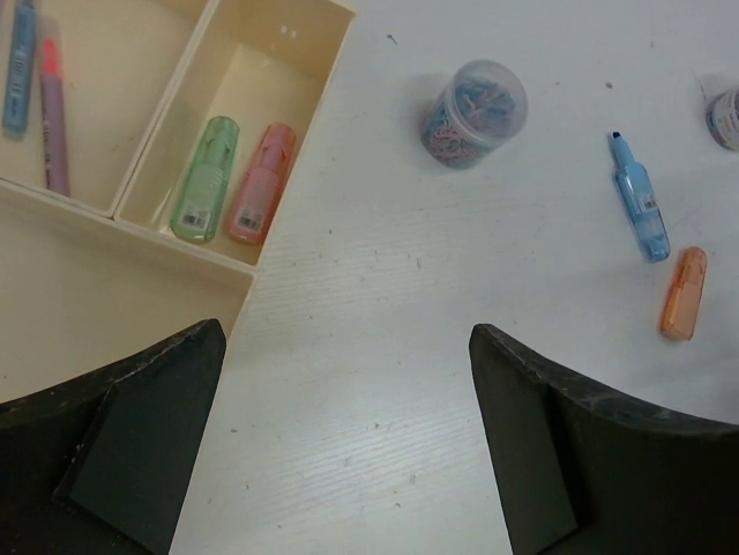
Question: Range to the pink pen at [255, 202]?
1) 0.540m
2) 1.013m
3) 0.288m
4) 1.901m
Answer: 3)

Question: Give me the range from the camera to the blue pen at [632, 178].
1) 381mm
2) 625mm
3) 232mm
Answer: 1)

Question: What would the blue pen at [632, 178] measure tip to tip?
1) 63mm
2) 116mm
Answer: 2)

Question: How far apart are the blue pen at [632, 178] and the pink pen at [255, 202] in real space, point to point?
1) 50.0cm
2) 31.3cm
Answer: 2)

